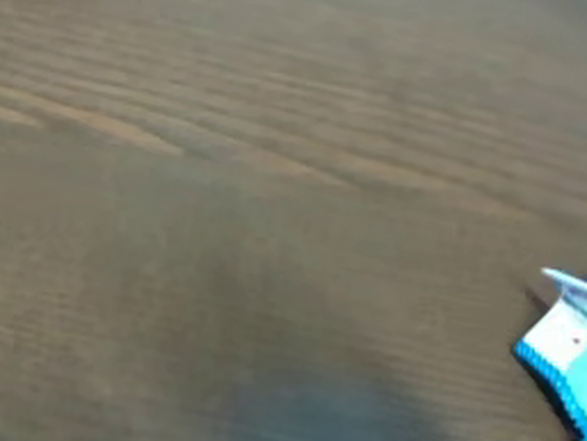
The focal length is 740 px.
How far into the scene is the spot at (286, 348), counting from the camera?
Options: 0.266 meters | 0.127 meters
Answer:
0.266 meters
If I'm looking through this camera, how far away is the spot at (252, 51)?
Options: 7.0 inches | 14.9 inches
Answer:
14.9 inches
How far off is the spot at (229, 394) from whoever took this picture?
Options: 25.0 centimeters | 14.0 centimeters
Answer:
25.0 centimeters
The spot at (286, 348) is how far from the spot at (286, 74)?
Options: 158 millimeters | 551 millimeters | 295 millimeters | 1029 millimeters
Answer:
158 millimeters
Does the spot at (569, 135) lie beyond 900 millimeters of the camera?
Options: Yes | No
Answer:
No
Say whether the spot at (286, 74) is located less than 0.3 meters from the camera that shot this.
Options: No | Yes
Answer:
No
